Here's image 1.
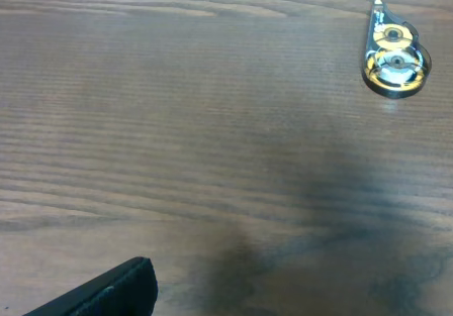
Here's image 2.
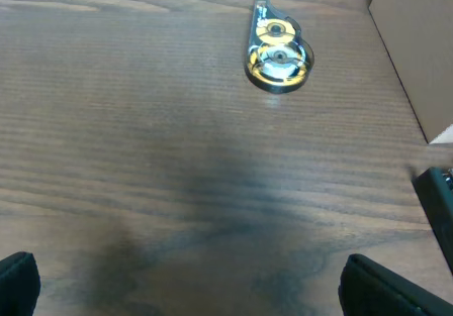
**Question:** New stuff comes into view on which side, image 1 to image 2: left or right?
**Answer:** Right

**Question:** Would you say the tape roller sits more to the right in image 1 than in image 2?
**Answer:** Yes

